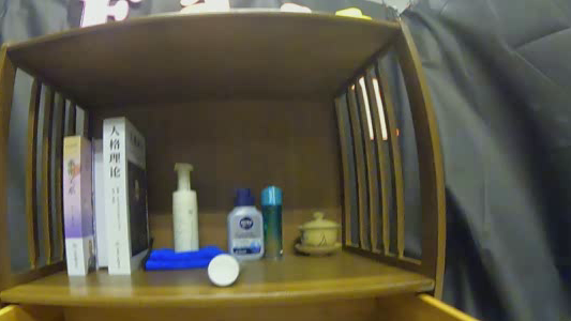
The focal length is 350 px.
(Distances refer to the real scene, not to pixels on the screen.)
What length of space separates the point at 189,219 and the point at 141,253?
10.3 cm

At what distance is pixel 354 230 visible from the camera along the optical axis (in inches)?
26.70

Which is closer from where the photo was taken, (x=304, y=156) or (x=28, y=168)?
(x=28, y=168)

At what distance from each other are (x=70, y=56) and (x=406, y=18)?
164.7 centimetres

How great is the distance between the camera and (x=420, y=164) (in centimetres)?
42.5

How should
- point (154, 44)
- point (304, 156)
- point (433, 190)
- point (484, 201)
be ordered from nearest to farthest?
point (433, 190) → point (154, 44) → point (304, 156) → point (484, 201)

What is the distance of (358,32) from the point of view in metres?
0.461

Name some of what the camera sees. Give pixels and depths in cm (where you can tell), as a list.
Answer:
- top shelf (210, 49): 49.5 cm
- white cap (225, 270): 37.2 cm
- teal bottle (272, 220): 60.1 cm
- countertop (339, 274)
- white pump bottle (185, 208): 57.1 cm

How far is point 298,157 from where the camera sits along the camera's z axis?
73.8cm

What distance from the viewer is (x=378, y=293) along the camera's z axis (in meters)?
0.354

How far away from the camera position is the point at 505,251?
943 mm

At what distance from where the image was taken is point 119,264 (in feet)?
1.429

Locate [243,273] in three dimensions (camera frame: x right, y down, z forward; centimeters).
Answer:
(-5.5, 17.6, 45.2)

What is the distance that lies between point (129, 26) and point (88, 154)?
0.781 feet

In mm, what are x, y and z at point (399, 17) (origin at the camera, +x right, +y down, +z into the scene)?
(642, -914, 1678)

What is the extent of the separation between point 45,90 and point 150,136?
0.837 feet

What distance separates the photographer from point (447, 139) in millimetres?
1250

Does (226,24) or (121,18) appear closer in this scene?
(226,24)
